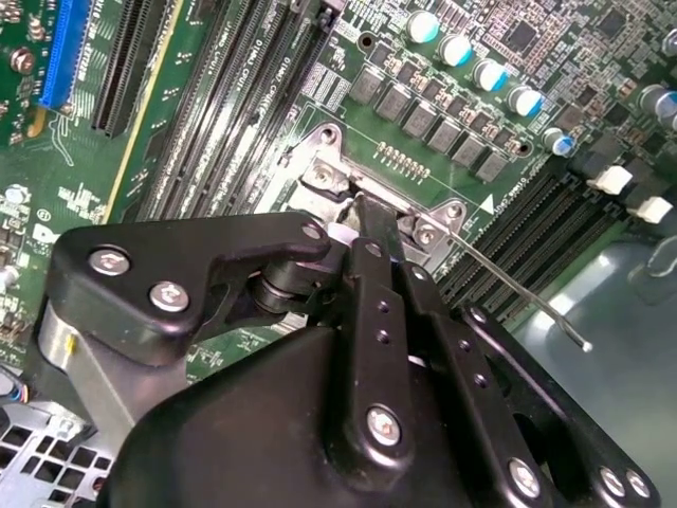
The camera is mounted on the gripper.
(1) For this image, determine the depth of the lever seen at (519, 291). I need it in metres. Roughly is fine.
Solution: Approximately 0.17 metres.
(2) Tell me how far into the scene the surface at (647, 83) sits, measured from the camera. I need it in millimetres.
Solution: Roughly 136 millimetres from the viewpoint.
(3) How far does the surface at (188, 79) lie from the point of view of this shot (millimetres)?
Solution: Close to 135 millimetres.
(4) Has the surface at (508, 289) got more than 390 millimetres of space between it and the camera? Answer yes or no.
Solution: No.
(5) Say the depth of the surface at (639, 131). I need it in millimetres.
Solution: The depth is 143 millimetres.
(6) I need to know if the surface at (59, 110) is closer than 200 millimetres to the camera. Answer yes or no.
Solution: Yes.
